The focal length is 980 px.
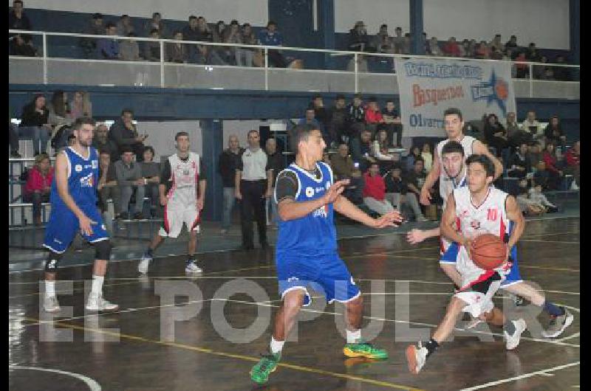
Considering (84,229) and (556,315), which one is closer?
(556,315)

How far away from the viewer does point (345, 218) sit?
2516 centimetres

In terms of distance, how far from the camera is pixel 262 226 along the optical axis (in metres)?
20.4

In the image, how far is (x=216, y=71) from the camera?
25.0m

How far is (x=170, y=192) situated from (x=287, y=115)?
33.7 feet

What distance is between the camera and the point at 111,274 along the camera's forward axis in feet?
55.0

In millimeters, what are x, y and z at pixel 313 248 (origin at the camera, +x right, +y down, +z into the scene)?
(163, 481, 8836)

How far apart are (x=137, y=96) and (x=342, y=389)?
16.3m

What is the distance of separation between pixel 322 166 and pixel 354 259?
9.43 metres

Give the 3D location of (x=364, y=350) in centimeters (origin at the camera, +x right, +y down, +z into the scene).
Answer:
(67, 150, 950)

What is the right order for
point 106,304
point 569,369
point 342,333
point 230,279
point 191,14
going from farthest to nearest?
point 191,14 → point 230,279 → point 106,304 → point 342,333 → point 569,369

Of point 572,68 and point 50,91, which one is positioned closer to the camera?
point 50,91

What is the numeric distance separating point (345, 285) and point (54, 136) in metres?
12.5

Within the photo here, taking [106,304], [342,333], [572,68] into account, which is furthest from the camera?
[572,68]

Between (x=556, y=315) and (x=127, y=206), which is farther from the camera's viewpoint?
(x=127, y=206)

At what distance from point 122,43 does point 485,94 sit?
36.1ft

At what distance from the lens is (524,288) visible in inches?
386

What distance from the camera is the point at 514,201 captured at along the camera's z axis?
9.45 metres

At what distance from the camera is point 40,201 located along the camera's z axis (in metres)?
19.7

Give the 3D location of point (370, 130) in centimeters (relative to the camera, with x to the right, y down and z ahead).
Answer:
(196, -171, 2575)

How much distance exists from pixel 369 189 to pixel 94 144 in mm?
7175

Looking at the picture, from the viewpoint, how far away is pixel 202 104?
82.7 ft

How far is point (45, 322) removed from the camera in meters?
12.2
